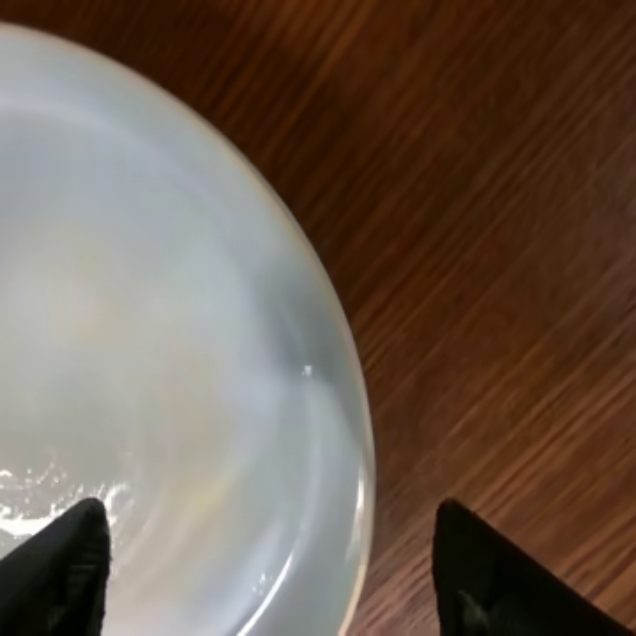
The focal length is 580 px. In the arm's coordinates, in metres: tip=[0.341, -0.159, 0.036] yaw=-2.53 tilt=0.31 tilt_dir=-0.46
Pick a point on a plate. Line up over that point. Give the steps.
Plate: pixel (30, 318)
Going straight down, the gripper lands at: (297, 437)
Gap right in the image: about -0.066 m
Gap up in the image: about 0.027 m
Image right, in the arm's axes = (cos(yaw), sin(yaw)) = (cos(-2.53), sin(-2.53)) = (-0.819, -0.574)
Image up, in the arm's axes = (-sin(yaw), cos(yaw)) = (0.574, -0.819)
Move = gap right * image right + gap up * image up = -0.066 * (-0.819, -0.574) + 0.027 * (0.574, -0.819) = (0.070, 0.016) m
Target = tip + move = (0.341, -0.159) + (0.070, 0.016) = (0.411, -0.143) m
Length of the move = sqrt(0.070^2 + 0.016^2) = 0.072 m
Lined up before moving (within 0.02 m)? 0.072 >= 0.02, so no
